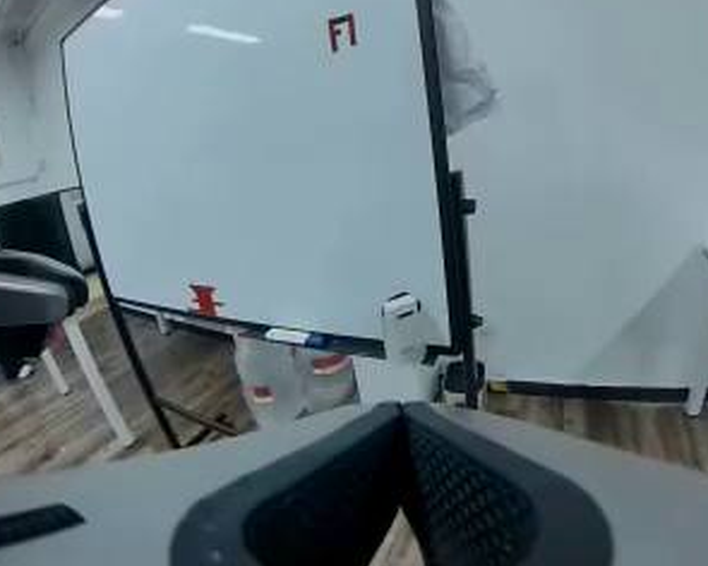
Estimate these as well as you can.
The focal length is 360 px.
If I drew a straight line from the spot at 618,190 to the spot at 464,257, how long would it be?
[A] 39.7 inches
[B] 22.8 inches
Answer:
[A]
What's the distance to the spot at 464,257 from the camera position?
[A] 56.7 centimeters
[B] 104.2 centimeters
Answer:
[A]
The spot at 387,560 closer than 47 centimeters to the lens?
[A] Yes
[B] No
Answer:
[B]
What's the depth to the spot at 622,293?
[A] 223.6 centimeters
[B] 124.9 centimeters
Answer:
[B]
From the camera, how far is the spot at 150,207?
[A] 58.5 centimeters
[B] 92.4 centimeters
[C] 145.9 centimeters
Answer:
[B]
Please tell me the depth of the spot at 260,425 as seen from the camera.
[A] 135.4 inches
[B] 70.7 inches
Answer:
[B]
